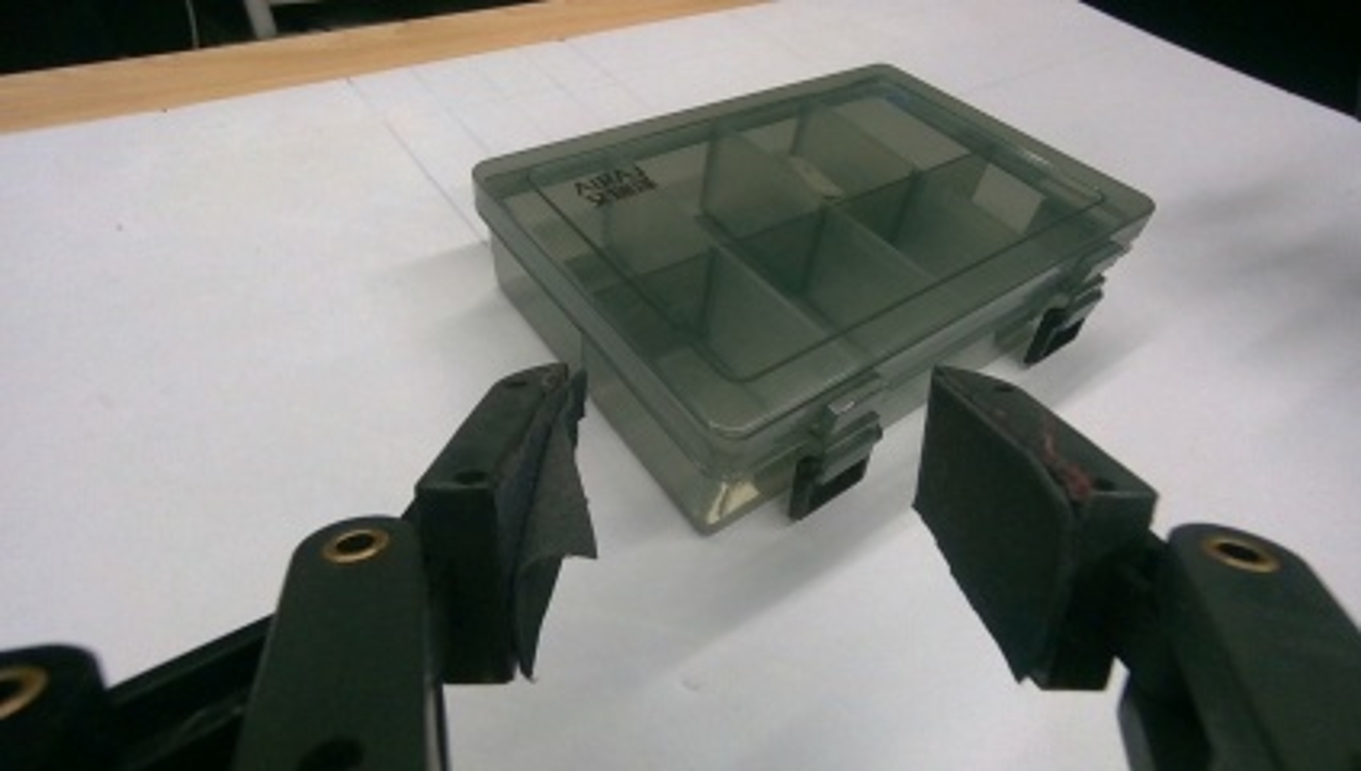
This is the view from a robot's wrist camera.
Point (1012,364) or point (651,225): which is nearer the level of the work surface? point (1012,364)
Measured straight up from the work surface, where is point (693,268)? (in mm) 39
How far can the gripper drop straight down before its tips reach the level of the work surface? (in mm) 83
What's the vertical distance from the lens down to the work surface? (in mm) 170
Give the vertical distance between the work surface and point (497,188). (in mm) 46
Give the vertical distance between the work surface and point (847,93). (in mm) 42
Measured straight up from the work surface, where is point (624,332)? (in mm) 47
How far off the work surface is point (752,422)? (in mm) 48
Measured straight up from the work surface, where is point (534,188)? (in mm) 46
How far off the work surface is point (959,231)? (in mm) 32
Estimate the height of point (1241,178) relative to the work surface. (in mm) 0
